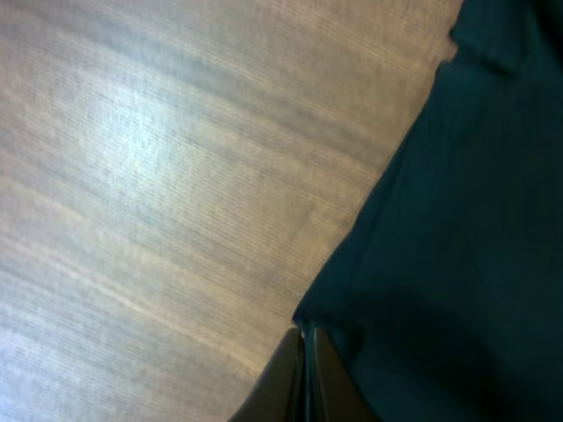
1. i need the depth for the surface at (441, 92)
0.214 m
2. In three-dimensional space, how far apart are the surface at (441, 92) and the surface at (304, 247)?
0.120 m
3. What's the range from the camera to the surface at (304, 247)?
0.211 m
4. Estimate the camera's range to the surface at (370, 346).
0.215 m
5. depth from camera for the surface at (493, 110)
0.215 m
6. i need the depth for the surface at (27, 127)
0.207 m
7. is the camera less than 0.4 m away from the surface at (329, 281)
yes
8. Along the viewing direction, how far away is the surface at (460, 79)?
0.215 m
